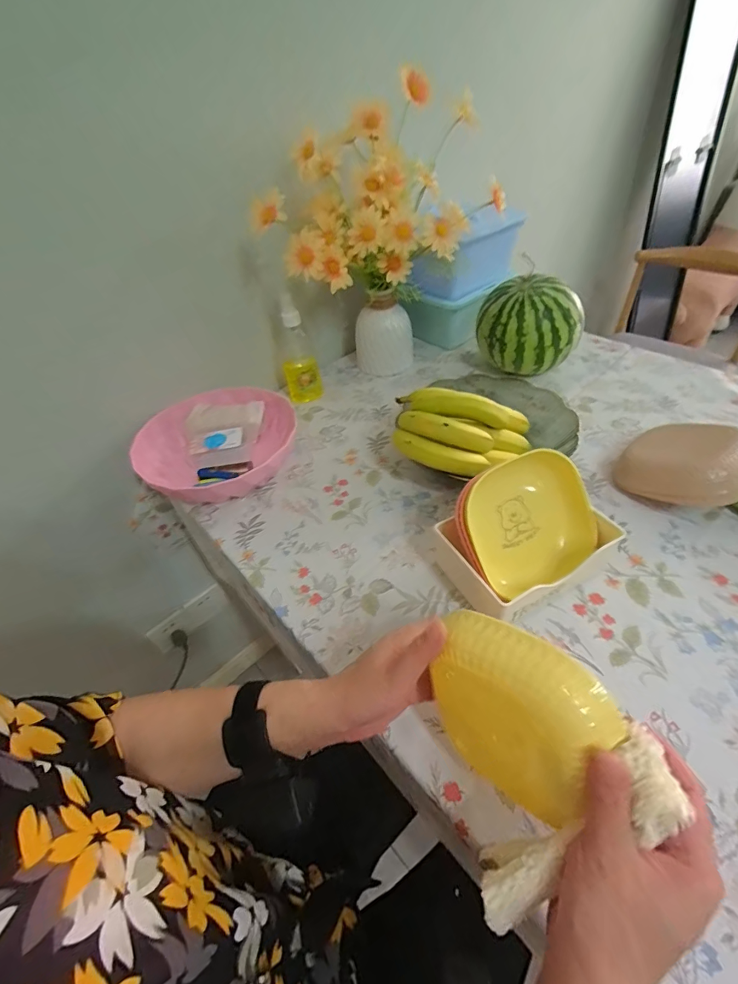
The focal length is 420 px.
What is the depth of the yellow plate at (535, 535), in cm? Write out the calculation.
Edge pixels: (462, 545), (587, 493)
True size ≈ 14.3 cm
Apparent size = √((587 − 462)² + (545 − 493)²) = 135 px
Distance from the camera = focal length × true size ÷ apparent size = 420 × 14.3 ÷ 135 = 44.5 cm
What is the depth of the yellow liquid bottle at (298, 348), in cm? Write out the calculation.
Edge pixels: (283, 292), (307, 403)
True size ≈ 19.2 cm
Apparent size = √((307 − 283)² + (403 − 292)²) = 114 px
Distance from the camera = focal length × true size ÷ apparent size = 420 × 19.2 ÷ 114 = 70.7 cm
